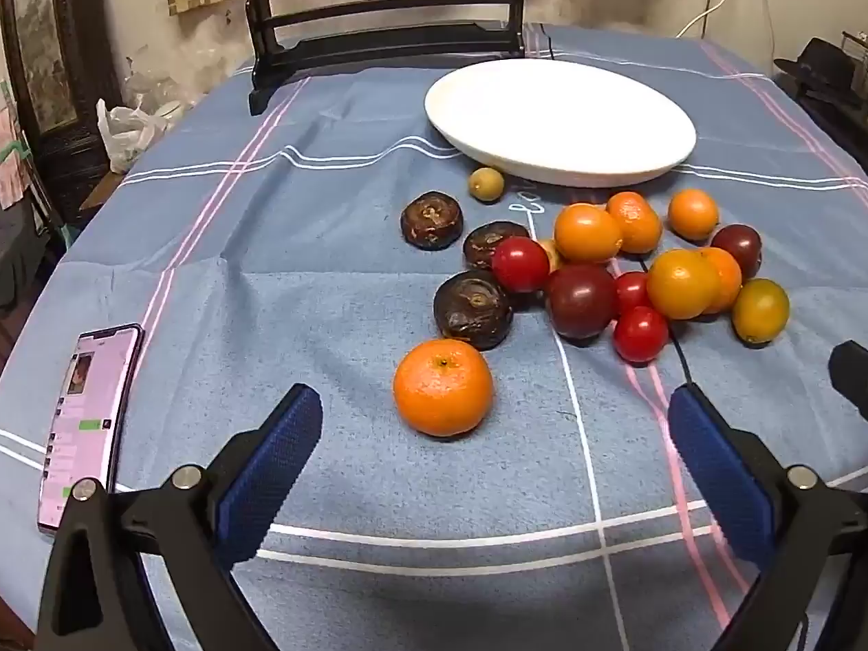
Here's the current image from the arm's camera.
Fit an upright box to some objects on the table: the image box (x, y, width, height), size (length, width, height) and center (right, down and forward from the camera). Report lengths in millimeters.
- red cherry tomato: [613, 306, 56, 58]; [28, 21, 24]; [107, 10, 204] mm
- red cherry tomato: [491, 236, 59, 57]; [30, 23, 36]; [47, -26, 228] mm

